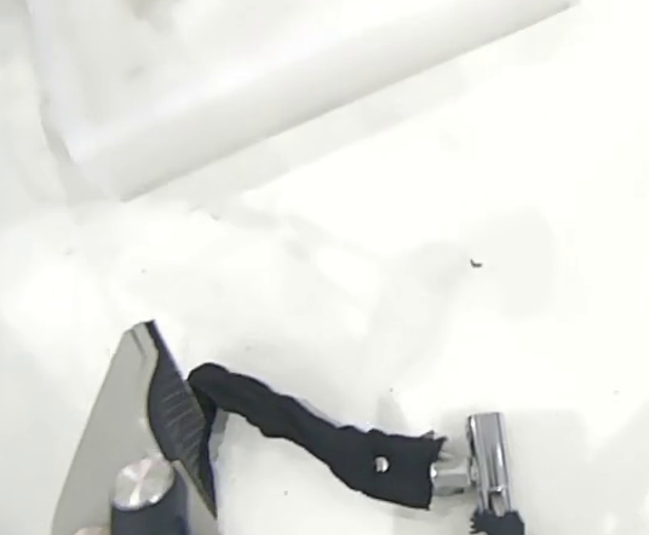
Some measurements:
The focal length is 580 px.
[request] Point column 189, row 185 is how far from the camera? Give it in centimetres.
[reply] 37.0 centimetres
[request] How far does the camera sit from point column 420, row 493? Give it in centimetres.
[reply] 26.1 centimetres
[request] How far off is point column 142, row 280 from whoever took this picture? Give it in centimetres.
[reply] 35.8 centimetres
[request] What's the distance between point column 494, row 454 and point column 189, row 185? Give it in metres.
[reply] 0.233 metres
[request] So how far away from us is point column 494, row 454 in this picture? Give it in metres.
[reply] 0.256 metres
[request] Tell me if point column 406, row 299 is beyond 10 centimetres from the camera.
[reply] yep
